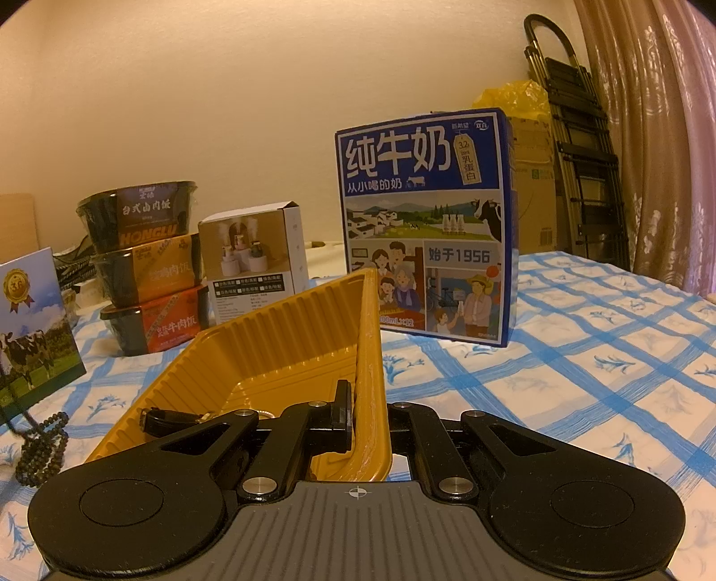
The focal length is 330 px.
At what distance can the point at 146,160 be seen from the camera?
99.1cm

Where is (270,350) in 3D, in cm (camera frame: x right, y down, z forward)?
(-8.4, 4.0, 31.3)

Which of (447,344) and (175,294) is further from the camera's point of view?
(175,294)

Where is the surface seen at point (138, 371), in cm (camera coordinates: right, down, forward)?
(-29.5, 8.4, 37.8)

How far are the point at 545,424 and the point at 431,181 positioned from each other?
10.99 inches

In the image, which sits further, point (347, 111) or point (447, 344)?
point (347, 111)

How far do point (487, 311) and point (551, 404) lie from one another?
0.143 m

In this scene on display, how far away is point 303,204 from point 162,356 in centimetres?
89.1

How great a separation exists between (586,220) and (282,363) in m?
1.493

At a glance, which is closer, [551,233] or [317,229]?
[551,233]

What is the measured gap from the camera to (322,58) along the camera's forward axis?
1.019 metres

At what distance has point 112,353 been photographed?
439mm

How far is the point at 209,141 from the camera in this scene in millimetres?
1033

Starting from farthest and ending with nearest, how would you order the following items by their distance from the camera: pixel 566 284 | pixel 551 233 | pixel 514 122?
1. pixel 551 233
2. pixel 514 122
3. pixel 566 284

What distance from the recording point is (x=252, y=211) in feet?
1.426

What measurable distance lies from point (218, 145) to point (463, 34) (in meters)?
1.167

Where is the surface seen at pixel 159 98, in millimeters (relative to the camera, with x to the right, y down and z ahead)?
(-760, -810, 925)

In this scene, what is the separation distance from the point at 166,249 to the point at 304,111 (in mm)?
919

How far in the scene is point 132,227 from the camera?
385 millimetres

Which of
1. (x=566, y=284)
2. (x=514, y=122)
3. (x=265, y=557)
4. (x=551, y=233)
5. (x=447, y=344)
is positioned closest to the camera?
(x=265, y=557)

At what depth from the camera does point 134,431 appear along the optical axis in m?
0.169

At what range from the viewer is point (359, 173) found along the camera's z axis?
1.320ft

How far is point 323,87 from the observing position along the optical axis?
1.059 meters
